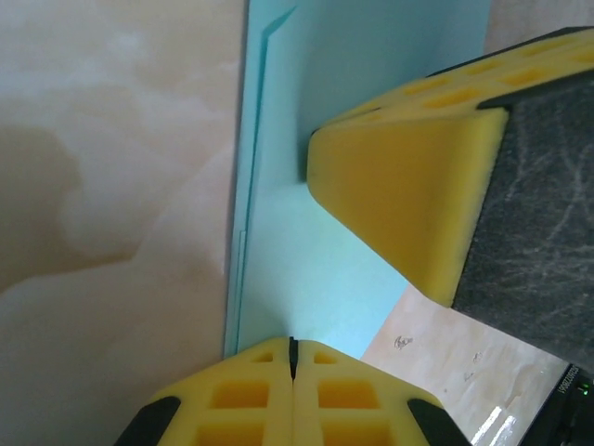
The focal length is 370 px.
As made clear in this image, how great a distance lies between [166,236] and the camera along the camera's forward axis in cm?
6.9

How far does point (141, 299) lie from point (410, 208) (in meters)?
0.05

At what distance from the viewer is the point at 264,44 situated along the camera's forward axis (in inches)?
2.87

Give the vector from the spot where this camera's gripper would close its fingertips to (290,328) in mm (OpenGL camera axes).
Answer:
(-1, 8, -2)

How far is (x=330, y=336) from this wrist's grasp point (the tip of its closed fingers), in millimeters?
17

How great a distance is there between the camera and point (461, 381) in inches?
7.15

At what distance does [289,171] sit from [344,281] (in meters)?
0.04

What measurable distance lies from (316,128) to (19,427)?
8.0 cm

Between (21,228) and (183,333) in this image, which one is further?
(183,333)

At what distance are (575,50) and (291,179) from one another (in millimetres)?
59

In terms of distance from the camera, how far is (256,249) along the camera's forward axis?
0.08 metres

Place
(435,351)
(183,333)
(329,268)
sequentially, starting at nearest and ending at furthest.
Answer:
(183,333) → (329,268) → (435,351)

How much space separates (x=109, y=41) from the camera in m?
0.06

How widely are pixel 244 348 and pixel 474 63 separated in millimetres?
88

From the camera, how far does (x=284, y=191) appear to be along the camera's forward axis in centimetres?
8.4

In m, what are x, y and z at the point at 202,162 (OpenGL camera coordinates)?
(-0.017, 0.012, -0.070)

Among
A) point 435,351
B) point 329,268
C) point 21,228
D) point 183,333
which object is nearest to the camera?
point 21,228

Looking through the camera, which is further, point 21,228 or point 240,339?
point 240,339

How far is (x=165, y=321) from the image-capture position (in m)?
0.07

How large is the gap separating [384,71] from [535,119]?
0.177 ft

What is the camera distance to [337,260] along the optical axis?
101 millimetres

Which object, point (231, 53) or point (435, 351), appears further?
point (435, 351)

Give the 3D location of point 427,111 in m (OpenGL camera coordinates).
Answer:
(0.024, 0.020, -0.063)

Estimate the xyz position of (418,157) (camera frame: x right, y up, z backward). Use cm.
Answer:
(2.1, 1.1, -6.0)

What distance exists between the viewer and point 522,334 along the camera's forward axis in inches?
2.58

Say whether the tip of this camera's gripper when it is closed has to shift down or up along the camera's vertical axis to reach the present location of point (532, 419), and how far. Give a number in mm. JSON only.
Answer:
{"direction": "down", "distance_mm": 129}

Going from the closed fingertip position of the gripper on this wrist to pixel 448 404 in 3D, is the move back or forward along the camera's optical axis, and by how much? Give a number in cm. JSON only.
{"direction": "forward", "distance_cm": 8.3}
